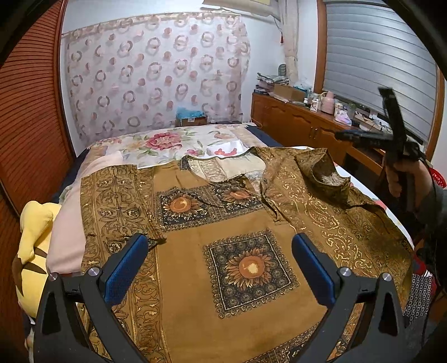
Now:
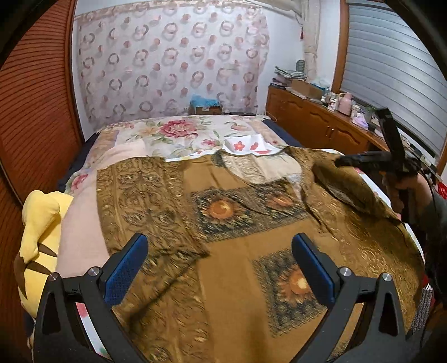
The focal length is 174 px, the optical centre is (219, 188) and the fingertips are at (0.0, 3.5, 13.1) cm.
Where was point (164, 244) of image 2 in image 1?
[128, 232]
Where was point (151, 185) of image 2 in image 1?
[123, 187]
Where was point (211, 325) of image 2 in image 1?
[162, 301]
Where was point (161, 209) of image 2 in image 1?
[129, 206]
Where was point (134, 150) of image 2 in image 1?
[112, 160]
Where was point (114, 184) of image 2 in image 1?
[93, 188]
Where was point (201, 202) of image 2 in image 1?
[164, 199]
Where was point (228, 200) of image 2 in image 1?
[187, 197]
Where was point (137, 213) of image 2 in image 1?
[110, 209]
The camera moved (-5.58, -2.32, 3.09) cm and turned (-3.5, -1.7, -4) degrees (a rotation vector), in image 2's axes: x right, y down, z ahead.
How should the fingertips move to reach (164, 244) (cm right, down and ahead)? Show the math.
Match in image 1: (128, 232)
Lens distortion: too large to triangulate
Depth ~ 17.6 cm
Right of the camera ~ -6.0 cm
Down from the camera ~ 6.1 cm
Offset = (right, down, depth) - fingertips = (-6.0, 6.1, 17.6) - (0.0, 3.5, 13.1) = (-6.0, 2.6, 4.5) cm
Between the fingers? no
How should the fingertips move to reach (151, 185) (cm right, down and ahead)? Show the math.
Match in image 1: (123, 187)
Lens distortion: too large to triangulate
Depth ~ 23.3 cm
Right of the camera ~ -9.6 cm
Down from the camera ~ -0.4 cm
Offset = (right, down, depth) - fingertips = (-9.6, -0.4, 23.3) - (0.0, 3.5, 13.1) = (-9.6, -3.9, 10.2) cm
Between the fingers? no
